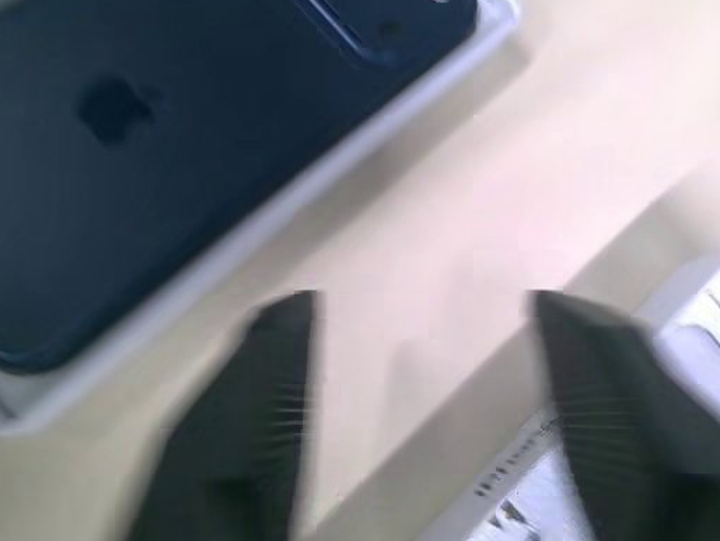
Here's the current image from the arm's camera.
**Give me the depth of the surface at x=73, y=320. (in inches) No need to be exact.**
The surface at x=73, y=320 sits about 5 in away.

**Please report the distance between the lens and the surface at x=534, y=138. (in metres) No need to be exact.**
Depth: 0.17 m.

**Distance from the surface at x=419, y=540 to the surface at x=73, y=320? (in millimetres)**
They're about 99 mm apart.

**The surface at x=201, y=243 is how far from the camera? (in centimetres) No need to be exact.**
That's 14 cm.

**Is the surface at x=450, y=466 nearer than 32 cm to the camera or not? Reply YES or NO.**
YES

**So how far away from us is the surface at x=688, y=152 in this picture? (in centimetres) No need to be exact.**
It's roughly 18 cm from the lens.

